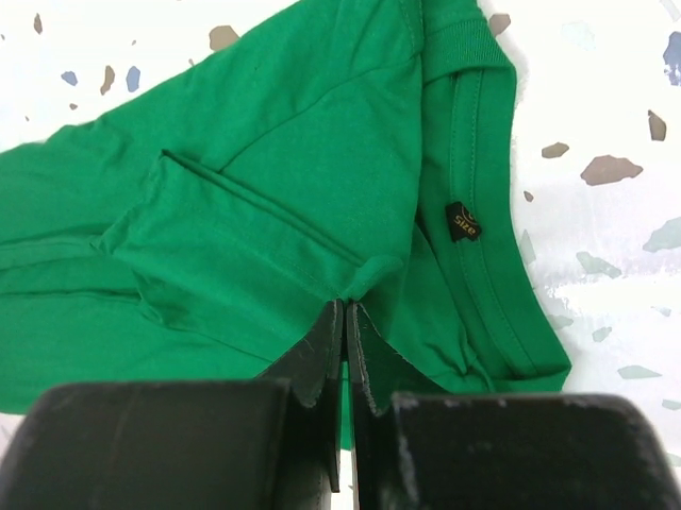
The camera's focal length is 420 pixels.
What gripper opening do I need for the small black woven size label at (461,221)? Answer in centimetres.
1.2 centimetres.
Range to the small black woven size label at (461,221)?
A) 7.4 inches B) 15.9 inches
A
